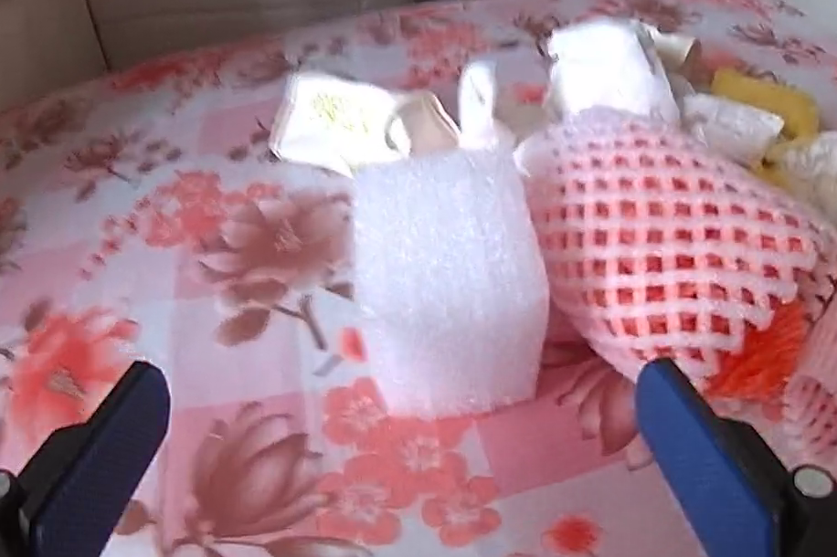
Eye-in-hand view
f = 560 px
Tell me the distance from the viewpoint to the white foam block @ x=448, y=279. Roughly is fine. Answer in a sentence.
From the viewpoint of this photo, the white foam block @ x=448, y=279 is 6 inches away.
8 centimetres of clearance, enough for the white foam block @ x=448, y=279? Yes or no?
yes
